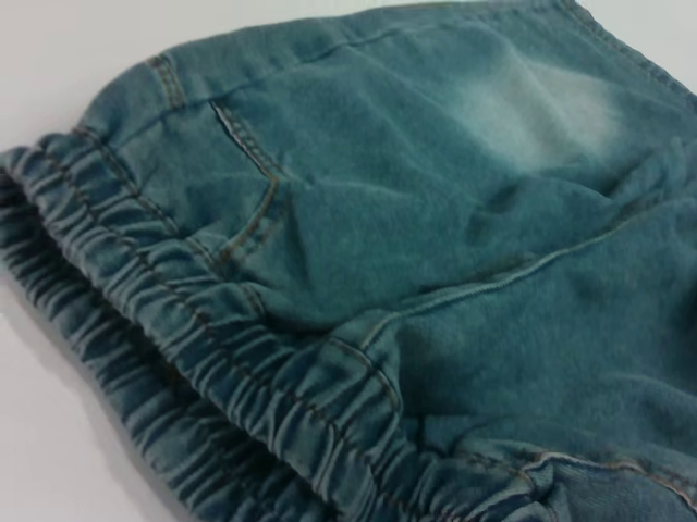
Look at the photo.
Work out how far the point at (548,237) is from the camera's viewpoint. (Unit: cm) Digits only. 33.4
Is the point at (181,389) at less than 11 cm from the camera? no
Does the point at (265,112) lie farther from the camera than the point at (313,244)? yes
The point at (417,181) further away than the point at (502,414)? yes
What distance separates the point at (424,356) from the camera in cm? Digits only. 25.9
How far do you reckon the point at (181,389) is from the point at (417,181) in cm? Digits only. 16.5
